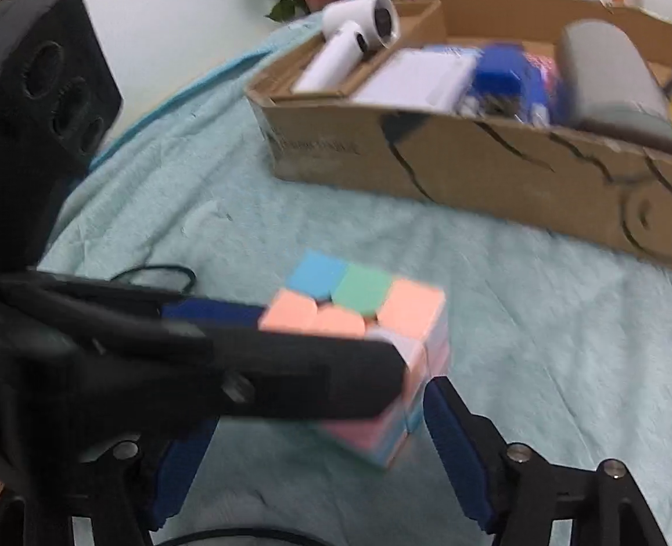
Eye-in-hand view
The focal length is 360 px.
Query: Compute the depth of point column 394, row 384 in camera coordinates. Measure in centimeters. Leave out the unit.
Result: 8.6
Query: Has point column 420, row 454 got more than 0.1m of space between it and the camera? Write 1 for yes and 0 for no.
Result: 1
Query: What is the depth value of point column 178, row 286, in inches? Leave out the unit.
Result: 9.4
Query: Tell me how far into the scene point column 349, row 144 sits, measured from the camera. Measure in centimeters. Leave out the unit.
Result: 21.5
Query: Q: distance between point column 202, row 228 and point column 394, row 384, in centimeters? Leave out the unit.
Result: 23.4
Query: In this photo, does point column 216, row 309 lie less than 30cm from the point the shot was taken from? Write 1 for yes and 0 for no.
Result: 1
